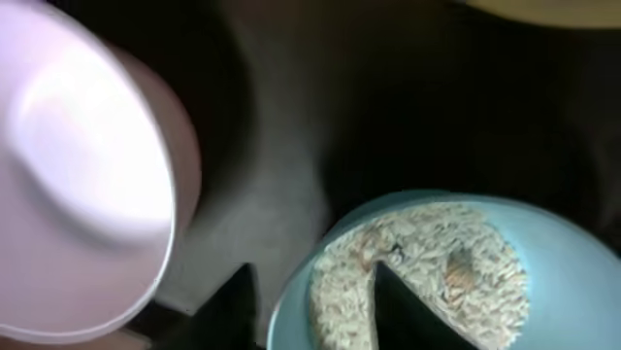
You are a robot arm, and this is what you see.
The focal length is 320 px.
> To put the rice crumbs at 427,243 where the light-blue bowl at 544,292 is, should it go right or left in the photo?
right
> Moving 2 in along the pointing direction, do the gripper's fingertips overshoot the rice crumbs at 427,243? (Y/N)
Y.
